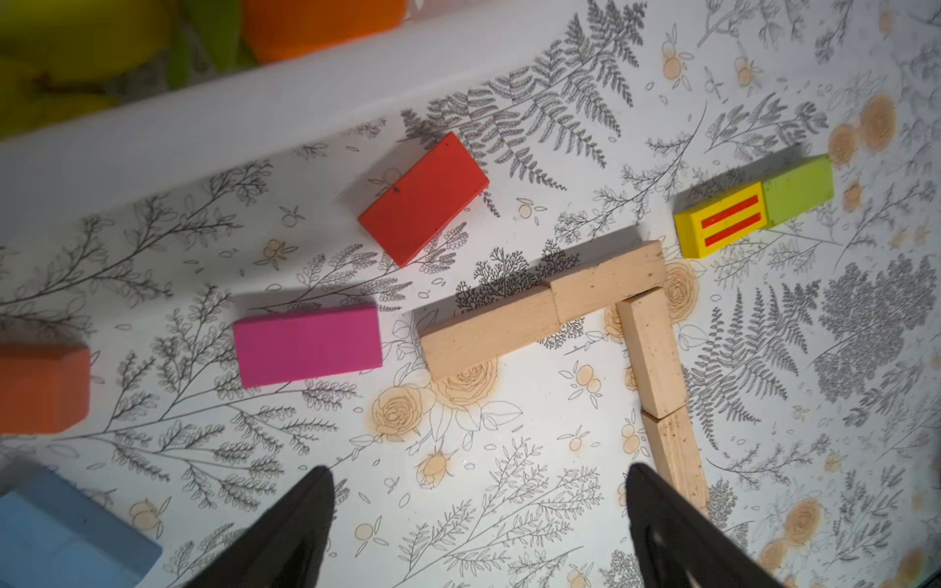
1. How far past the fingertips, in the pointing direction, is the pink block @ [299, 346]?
Around 2.4 in to go.
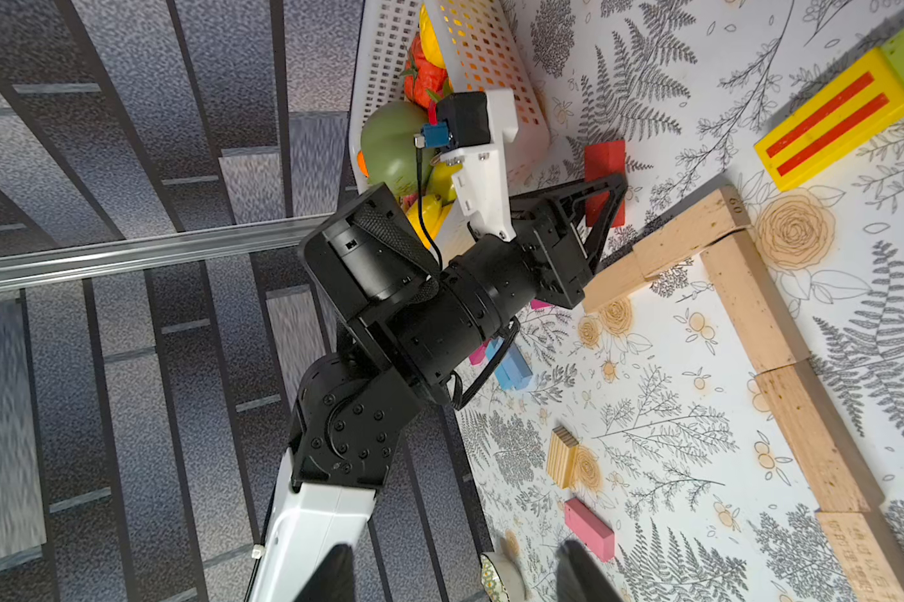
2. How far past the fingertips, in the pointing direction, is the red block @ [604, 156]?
Around 11.1 in to go.
